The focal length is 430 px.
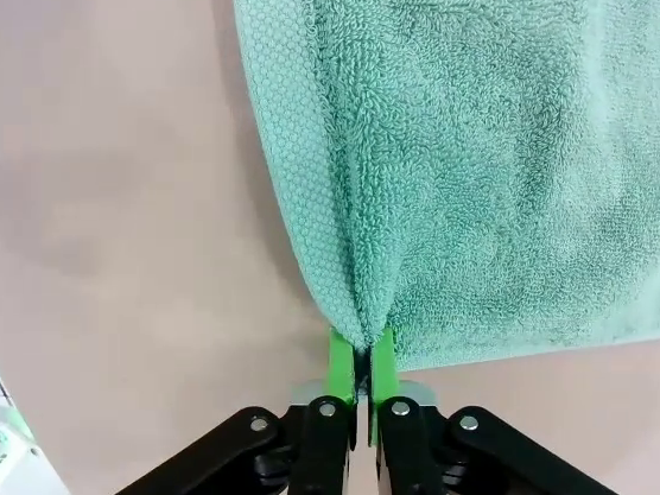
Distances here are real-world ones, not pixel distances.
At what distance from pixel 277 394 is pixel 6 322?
129 mm

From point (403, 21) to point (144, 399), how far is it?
0.175 meters

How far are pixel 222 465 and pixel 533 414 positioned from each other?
15.2 centimetres

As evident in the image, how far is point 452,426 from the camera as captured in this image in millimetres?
94

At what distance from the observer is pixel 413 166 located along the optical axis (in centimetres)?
12.4

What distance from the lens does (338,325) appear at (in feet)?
0.438

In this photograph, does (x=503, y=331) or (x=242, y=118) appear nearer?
(x=242, y=118)

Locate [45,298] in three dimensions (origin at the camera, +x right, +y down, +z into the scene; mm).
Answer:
(-117, 21, 149)

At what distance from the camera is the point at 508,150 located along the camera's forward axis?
4.86 inches

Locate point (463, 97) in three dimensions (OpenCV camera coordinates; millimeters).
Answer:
(39, -44, 117)

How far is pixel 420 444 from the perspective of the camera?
0.088m

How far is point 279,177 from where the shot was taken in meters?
0.121

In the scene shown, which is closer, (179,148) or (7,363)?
(179,148)

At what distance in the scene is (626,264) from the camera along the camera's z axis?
140 mm

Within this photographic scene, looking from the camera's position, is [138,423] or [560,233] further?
[138,423]

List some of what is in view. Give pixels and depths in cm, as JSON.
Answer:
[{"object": "green towel", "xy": [487, 131], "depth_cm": 12.1}]

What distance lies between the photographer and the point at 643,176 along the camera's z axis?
4.91 inches

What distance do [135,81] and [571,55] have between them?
13.6cm
